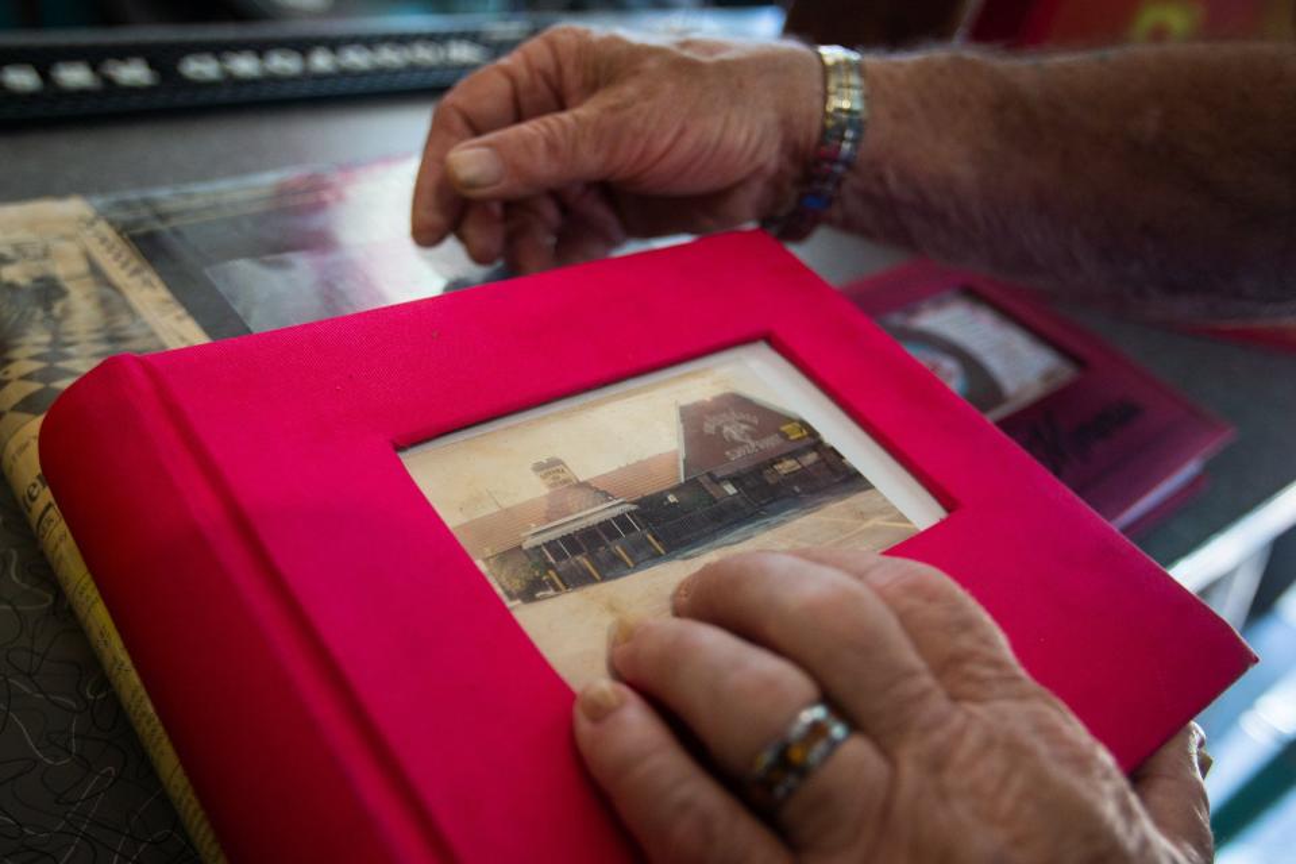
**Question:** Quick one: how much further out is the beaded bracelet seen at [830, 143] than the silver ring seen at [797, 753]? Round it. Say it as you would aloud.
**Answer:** nineteen centimetres

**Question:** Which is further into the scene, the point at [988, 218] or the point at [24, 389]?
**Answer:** the point at [988, 218]

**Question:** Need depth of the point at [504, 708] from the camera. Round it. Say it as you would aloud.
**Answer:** twenty-two centimetres

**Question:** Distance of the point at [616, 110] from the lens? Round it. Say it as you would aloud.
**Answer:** thirty-six centimetres

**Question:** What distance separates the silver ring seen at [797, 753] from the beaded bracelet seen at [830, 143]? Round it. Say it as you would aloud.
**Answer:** twenty-five centimetres

